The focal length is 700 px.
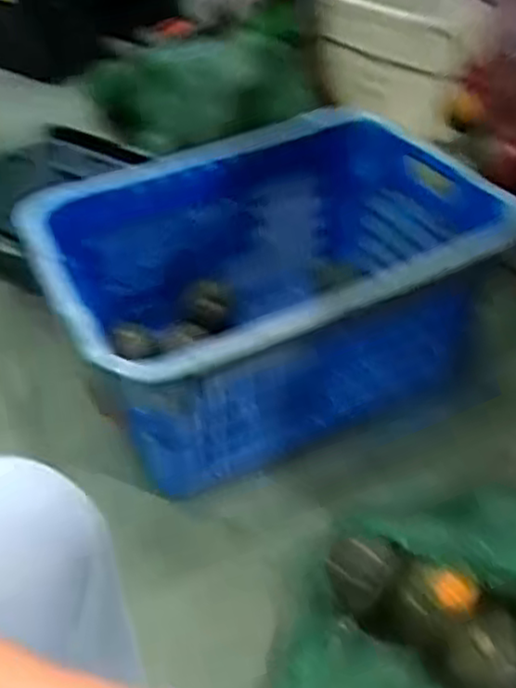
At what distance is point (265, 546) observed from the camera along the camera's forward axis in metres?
0.881

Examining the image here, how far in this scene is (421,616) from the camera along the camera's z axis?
0.750m

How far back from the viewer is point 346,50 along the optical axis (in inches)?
61.12

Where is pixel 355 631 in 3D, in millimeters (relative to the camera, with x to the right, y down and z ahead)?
(116, 340, 815)

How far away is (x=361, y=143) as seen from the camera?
44.98 inches

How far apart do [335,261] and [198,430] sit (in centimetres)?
55.2

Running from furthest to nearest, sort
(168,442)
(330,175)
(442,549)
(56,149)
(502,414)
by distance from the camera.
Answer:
1. (56,149)
2. (330,175)
3. (502,414)
4. (168,442)
5. (442,549)

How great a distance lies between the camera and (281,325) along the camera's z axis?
769 mm

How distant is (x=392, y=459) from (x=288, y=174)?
1.589 ft

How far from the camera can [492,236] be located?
84.6cm

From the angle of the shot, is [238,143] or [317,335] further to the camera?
[238,143]

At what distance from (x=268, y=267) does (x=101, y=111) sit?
1049 millimetres

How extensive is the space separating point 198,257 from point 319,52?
65.3 centimetres

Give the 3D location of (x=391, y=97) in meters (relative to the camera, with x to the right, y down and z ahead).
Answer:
(0.313, -0.581, 1.674)

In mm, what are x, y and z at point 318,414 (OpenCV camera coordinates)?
(85, 100, 980)

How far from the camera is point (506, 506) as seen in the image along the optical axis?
2.845 ft

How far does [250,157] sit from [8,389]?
0.572m

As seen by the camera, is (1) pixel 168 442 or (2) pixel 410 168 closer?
(1) pixel 168 442

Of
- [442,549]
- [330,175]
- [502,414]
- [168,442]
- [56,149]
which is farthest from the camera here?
[56,149]

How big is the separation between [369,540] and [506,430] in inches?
14.29

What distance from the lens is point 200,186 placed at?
1.104 meters

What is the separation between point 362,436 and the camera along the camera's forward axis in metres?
1.054

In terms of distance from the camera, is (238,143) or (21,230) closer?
(21,230)
